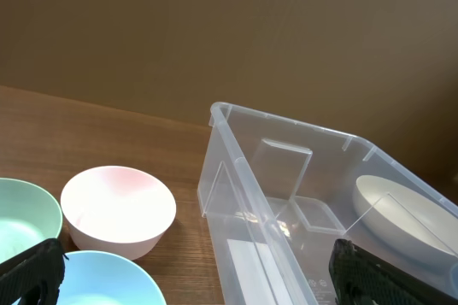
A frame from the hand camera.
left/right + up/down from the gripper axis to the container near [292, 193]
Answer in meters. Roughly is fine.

Right: 0.16 m and down: 0.20 m.

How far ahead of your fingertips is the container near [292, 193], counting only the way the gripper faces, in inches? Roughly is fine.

13 in.

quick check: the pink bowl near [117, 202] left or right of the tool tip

Left.

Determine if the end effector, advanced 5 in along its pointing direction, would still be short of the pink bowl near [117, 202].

Yes.

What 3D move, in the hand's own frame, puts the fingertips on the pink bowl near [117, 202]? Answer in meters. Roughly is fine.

Left: 0.10 m, down: 0.13 m and forward: 0.21 m.

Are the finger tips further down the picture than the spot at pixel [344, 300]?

No.

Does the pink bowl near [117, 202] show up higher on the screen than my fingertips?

Yes.

